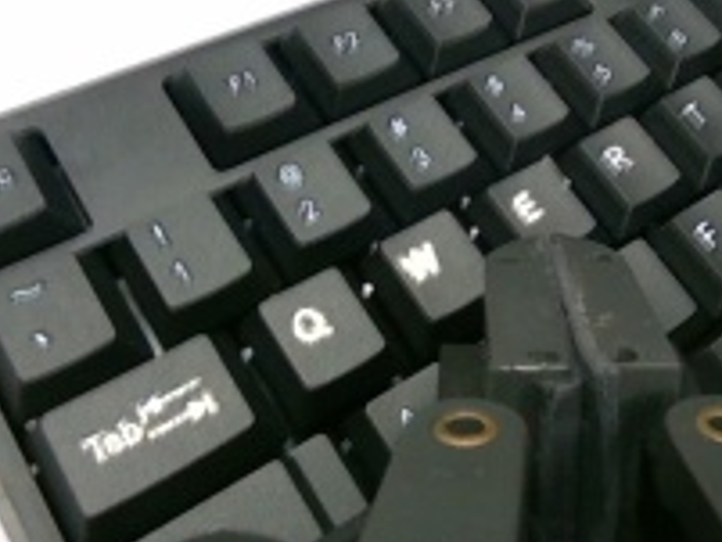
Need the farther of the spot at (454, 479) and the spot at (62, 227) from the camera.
the spot at (62, 227)
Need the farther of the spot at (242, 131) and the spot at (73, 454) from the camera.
the spot at (242, 131)
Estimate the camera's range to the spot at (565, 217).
about 0.116 metres
